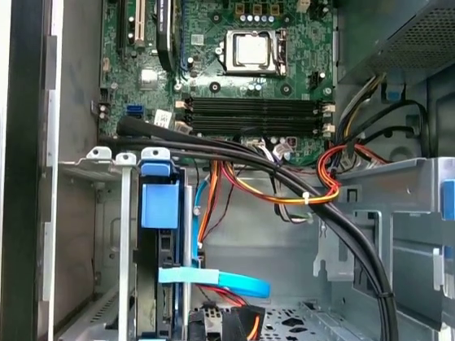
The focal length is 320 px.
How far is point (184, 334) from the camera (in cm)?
20.2
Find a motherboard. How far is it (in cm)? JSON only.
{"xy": [204, 68], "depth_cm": 34.2}
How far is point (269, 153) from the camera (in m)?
0.30
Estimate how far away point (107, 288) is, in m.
0.34
